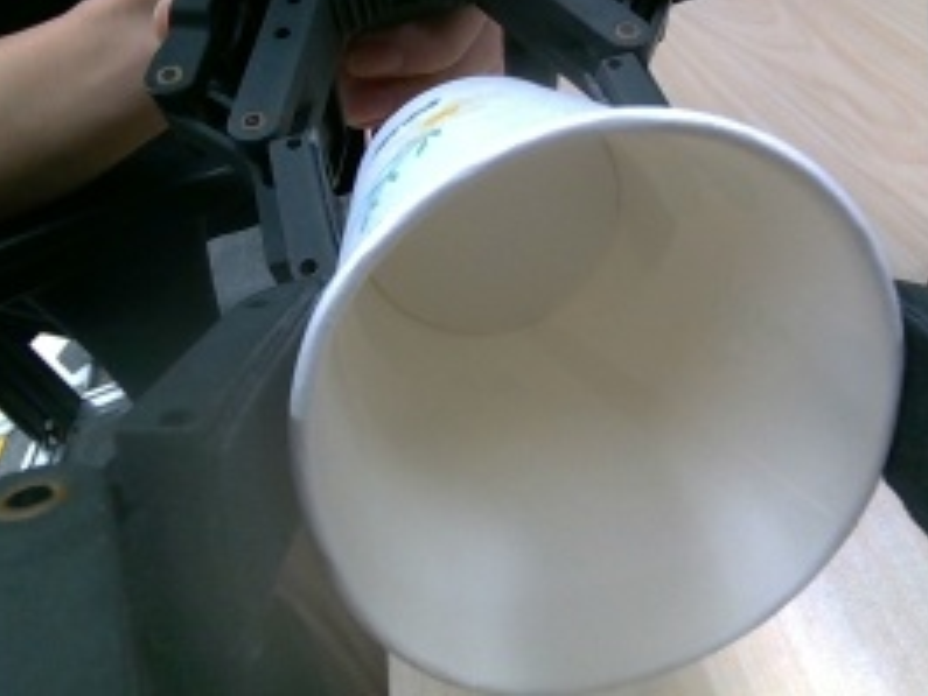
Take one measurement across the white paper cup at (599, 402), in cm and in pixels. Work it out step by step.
Real span ≈ 5.9 cm
Opposite edges: (302, 348), (884, 455)
Span in pixels = √((884 - 302)² + (455 - 348)²) = 592 px
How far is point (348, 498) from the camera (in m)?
0.076
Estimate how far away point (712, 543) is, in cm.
10.4
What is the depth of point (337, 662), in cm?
29.6
